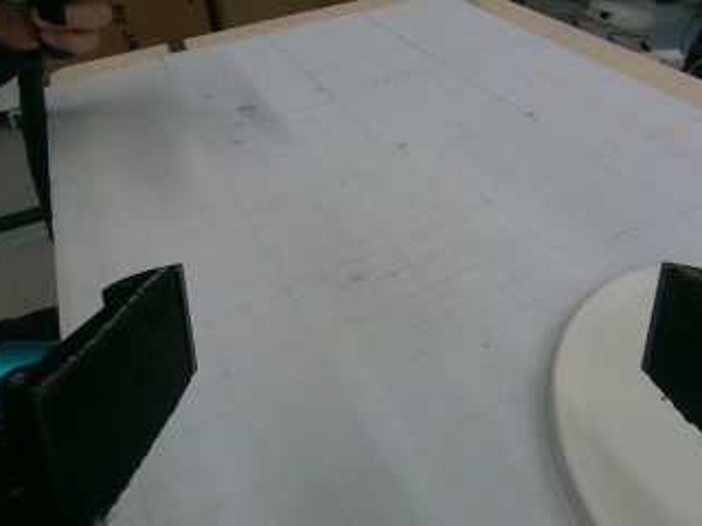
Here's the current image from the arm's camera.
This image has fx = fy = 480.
Q1. Depth of the spot at pixel (x=194, y=292) from the viewer in inches? Return JSON.
A1. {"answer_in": 11.2}

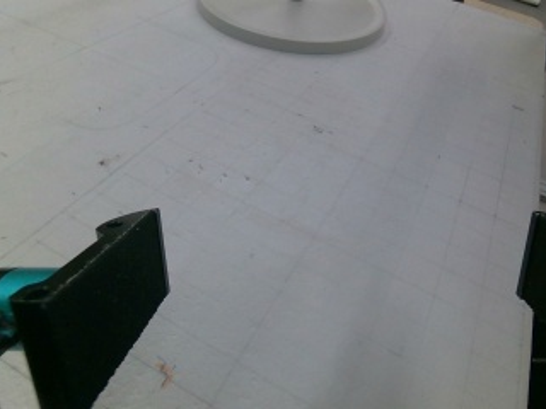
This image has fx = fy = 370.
Q2. Depth of the spot at pixel (x=9, y=387) from the viewer in inches? Return JSON.
A2. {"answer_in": 5.8}

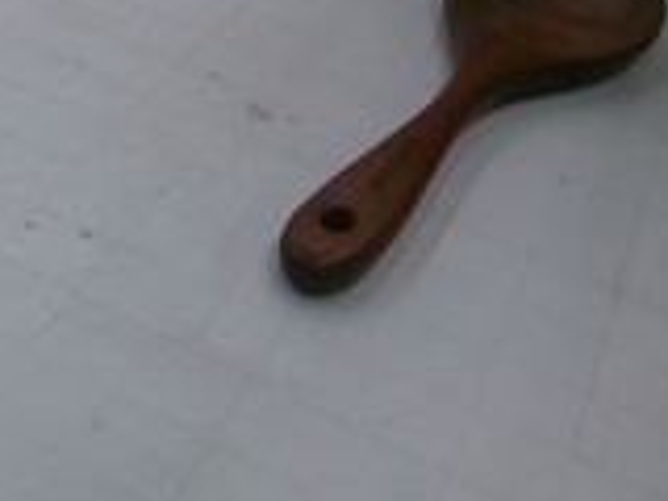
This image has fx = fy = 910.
Q3. Depth of the spot at pixel (x=244, y=440) from the viewer in inches? Return JSON.
A3. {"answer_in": 7.6}

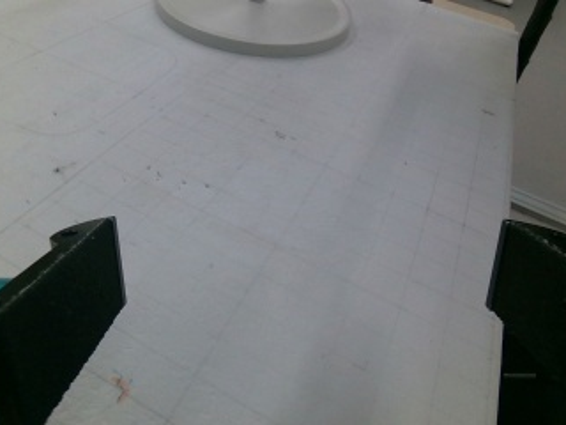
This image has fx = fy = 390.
Q4. Depth of the spot at pixel (x=82, y=310) from the viewer in inches? Return JSON.
A4. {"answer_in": 2.9}

